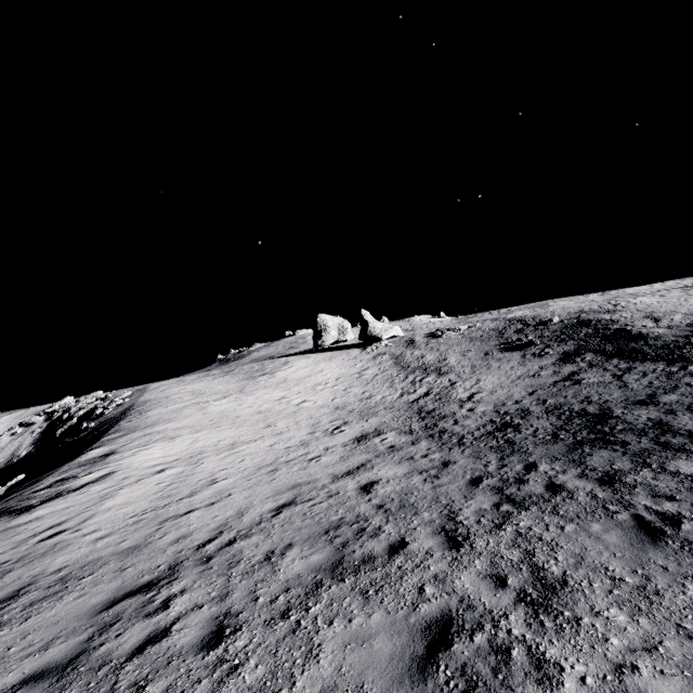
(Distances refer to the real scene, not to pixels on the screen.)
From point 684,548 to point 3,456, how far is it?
64.3 m

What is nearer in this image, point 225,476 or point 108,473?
point 225,476

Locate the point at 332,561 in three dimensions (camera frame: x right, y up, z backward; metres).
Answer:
(-0.25, -3.99, -6.43)

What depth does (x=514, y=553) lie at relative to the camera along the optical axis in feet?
18.6

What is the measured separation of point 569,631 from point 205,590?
5.67m

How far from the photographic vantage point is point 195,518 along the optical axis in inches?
403

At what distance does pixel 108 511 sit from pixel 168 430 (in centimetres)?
1438

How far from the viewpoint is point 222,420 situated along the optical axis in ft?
90.2

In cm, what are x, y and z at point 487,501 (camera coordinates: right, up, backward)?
(323, -355, -793)

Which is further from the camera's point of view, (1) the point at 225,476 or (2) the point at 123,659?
(1) the point at 225,476

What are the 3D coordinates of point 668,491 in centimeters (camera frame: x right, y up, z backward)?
(629, -282, -677)

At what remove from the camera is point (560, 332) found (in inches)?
1403

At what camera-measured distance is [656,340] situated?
25.1 metres

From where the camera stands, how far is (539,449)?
1120cm

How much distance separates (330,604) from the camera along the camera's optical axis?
5.17 m

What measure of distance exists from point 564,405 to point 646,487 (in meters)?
10.7

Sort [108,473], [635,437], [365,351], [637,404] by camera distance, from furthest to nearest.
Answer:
[365,351], [108,473], [637,404], [635,437]

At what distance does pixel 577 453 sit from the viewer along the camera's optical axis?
10.1 m

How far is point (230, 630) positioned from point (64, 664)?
7.76 ft

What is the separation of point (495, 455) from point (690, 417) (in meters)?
6.21

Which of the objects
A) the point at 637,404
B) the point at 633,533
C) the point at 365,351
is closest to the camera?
the point at 633,533

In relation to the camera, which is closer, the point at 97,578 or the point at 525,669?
the point at 525,669

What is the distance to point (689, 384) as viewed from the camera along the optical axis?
1481cm
